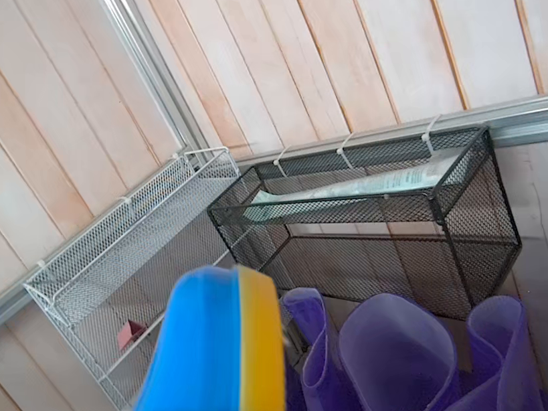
From where the picture was taken, the spot at column 4, row 160 is about 59.8 centimeters away.
Relative to the camera, the spot at column 476, row 62 sits at a depth of 49.9 centimeters.
From the lens, the spot at column 102, row 92 is about 70.1 centimeters away.
In the depth comparison of the spot at column 187, row 183 and the spot at column 509, row 118, the closer one is the spot at column 509, row 118.
